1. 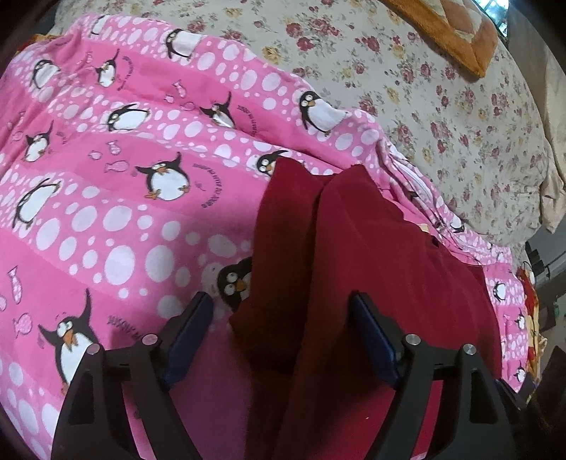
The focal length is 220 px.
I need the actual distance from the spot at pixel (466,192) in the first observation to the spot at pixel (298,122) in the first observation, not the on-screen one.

343 mm.

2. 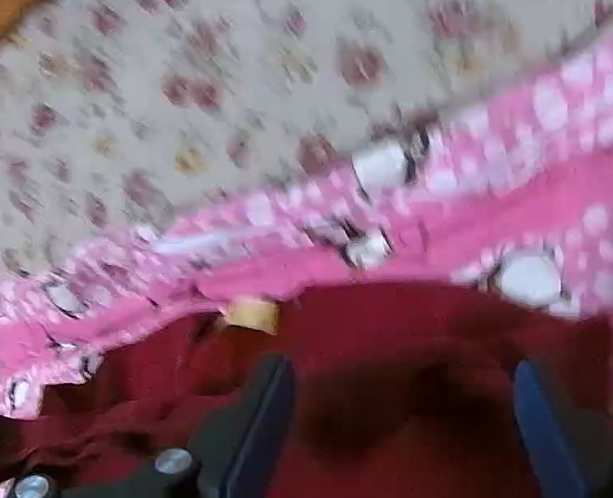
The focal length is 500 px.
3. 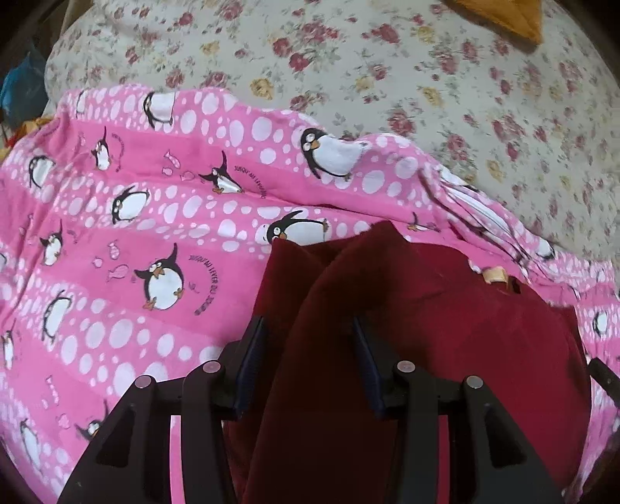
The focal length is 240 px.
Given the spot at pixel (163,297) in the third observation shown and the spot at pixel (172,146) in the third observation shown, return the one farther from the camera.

The spot at pixel (172,146) in the third observation shown.

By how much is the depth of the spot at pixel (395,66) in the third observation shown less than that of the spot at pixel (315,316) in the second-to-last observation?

110 mm.

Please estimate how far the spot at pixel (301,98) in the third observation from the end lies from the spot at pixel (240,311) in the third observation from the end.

208 mm.

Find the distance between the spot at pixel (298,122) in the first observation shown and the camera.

211 mm.

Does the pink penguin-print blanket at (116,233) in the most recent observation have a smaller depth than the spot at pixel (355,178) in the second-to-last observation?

Yes.

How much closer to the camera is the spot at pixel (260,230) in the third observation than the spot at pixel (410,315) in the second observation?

39 mm.

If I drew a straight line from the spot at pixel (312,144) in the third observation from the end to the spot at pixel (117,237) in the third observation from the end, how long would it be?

208 mm.

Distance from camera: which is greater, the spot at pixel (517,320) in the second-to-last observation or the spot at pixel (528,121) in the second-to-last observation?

The spot at pixel (528,121) in the second-to-last observation.

